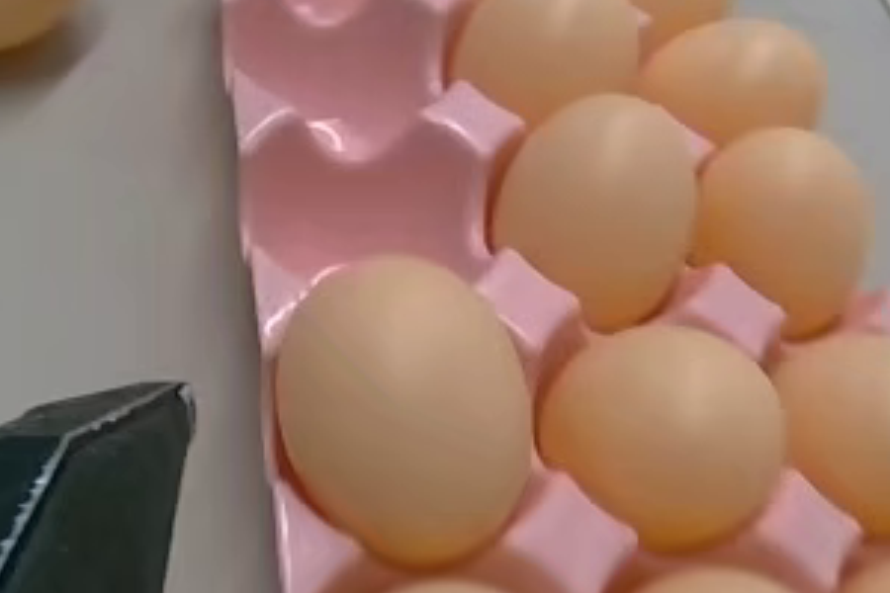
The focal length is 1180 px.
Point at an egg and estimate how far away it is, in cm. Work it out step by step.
Position in the image: (399, 389)
Opposite edges: (401, 259), (401, 561)
Apparent size = 561 - 259 = 302 px
Actual size ≈ 4.6 cm
Distance = focal length · actual size / apparent size = 1180 · 4.6 / 302 = 18.0 cm
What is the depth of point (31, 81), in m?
0.253
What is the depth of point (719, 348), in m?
0.200
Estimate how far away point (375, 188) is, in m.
0.236
